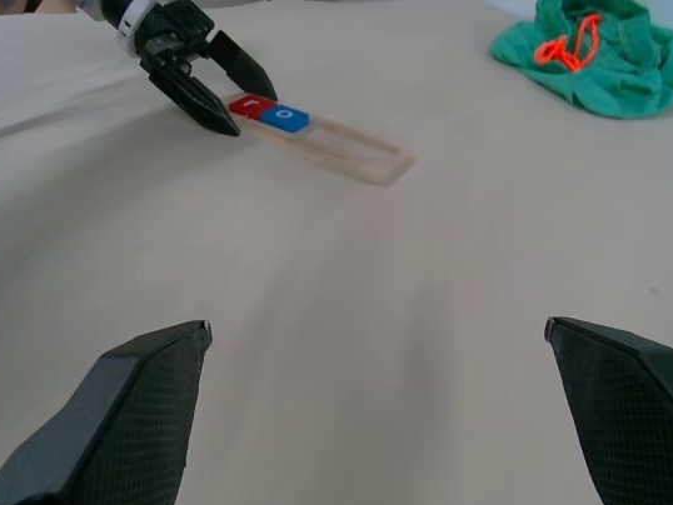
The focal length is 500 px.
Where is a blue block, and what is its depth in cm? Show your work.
Pixel: (290, 119)
Edges: (264, 111), (307, 125)
Span in the image = sqrt((307 - 264)^2 + (125 - 111)^2) = 45 px
Actual span ≈ 3.7 cm
Depth = focal length * actual span / span in the image = 500 * 3.7 / 45 = 41.1 cm
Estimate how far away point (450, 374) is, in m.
0.227
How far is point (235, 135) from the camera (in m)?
0.380
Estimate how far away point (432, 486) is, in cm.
18.4
